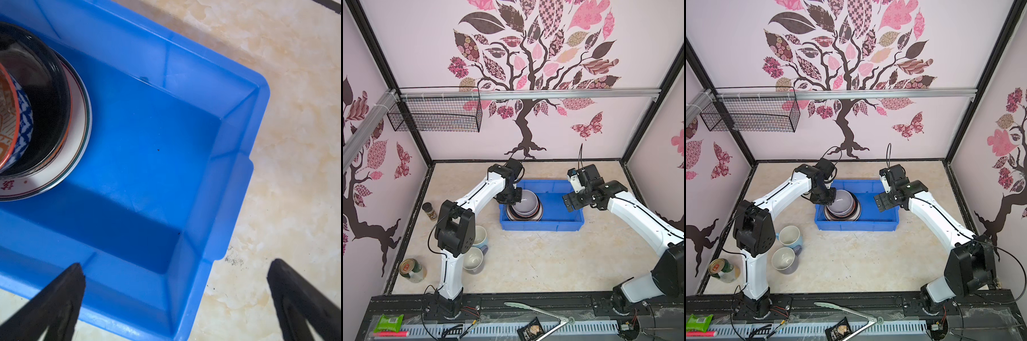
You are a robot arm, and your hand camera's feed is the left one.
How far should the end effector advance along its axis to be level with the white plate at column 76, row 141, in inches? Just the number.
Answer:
6.0
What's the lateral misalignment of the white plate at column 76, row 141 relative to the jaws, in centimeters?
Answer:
left by 11.6
